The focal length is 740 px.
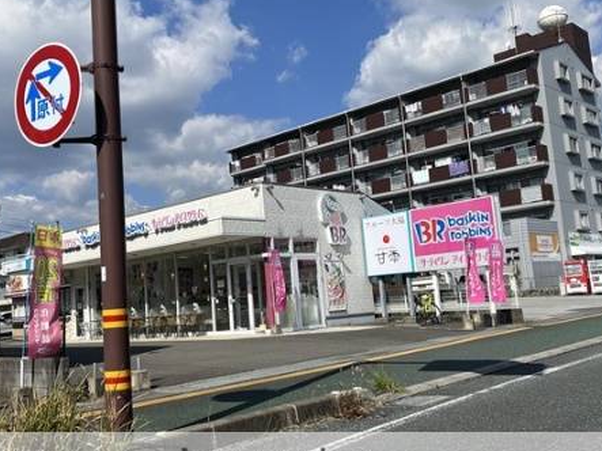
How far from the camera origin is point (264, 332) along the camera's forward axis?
79.6ft

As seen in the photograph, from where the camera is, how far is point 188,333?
87.2 feet

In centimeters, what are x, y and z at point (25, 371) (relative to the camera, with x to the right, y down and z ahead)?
(-408, 216, 1075)

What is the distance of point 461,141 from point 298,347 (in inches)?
1617

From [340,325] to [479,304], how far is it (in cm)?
515

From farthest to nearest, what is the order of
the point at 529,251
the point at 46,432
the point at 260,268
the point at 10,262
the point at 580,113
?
the point at 580,113 > the point at 529,251 > the point at 10,262 > the point at 260,268 > the point at 46,432

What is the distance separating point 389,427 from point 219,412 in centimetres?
207

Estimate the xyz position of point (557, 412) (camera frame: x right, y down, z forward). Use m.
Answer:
(2.70, 1.97, 7.87)

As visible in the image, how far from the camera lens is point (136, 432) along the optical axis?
6.62m

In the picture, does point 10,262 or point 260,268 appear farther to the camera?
point 10,262

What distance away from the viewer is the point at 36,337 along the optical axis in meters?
11.4

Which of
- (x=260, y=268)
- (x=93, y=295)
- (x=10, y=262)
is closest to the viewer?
(x=260, y=268)

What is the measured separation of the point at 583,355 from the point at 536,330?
673cm

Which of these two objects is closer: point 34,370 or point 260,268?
point 34,370

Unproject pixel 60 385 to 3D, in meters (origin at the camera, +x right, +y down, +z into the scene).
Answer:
(-2.32, 1.54, 7.02)

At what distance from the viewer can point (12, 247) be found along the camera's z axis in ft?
237

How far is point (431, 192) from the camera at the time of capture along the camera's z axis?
59214 mm

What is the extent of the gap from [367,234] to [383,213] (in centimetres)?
155

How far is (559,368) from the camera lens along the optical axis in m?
11.6

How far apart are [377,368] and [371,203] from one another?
60.3 feet

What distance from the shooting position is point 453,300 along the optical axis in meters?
27.2

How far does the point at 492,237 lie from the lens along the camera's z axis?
966 inches

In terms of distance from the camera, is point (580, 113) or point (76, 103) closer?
point (76, 103)
